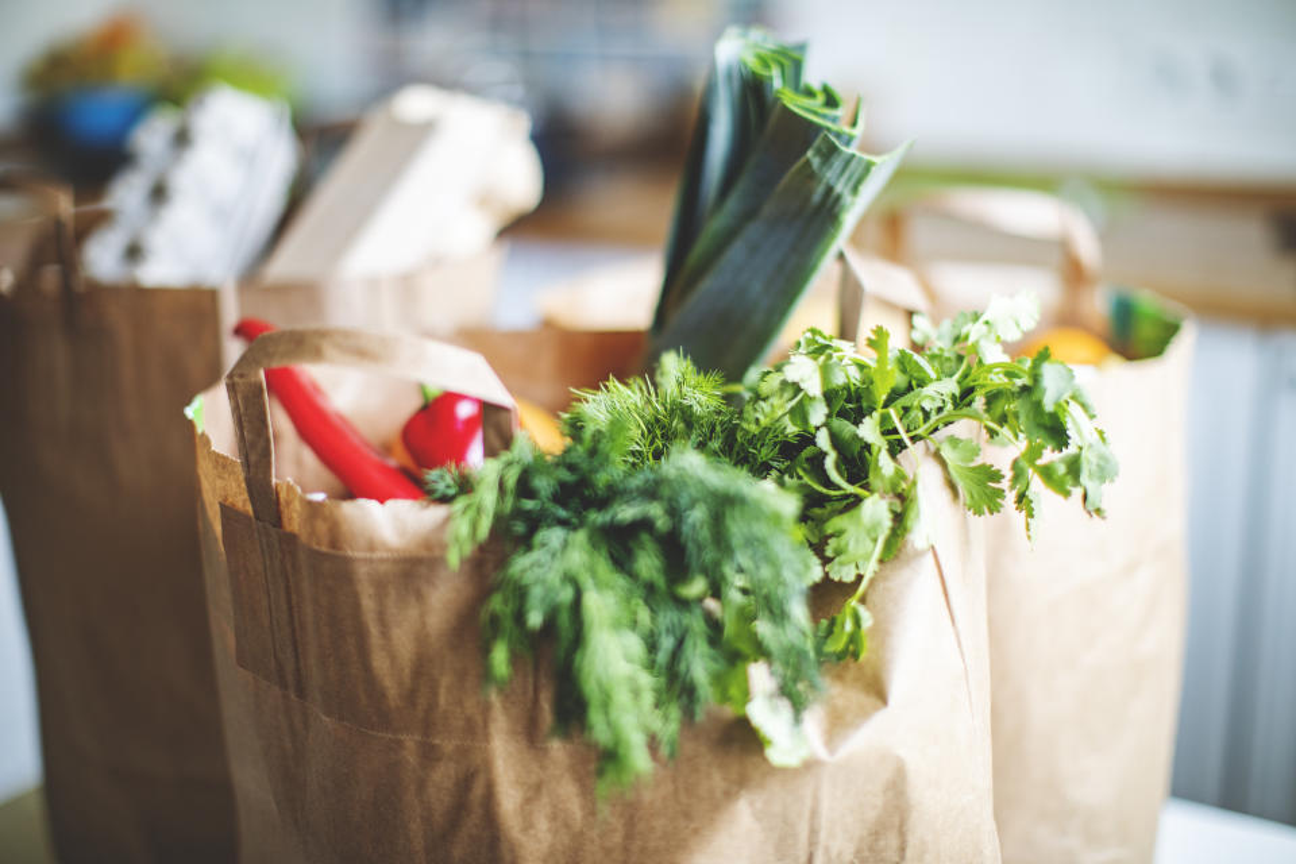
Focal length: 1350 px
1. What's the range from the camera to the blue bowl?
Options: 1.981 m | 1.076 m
1.981 m
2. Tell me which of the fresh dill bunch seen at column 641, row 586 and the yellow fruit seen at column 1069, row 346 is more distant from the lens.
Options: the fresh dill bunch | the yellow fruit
the yellow fruit
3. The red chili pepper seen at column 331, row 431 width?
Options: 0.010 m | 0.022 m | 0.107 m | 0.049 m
0.022 m
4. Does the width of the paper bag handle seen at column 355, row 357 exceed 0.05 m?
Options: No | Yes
Yes
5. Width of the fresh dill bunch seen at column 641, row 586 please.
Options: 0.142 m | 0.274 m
0.142 m
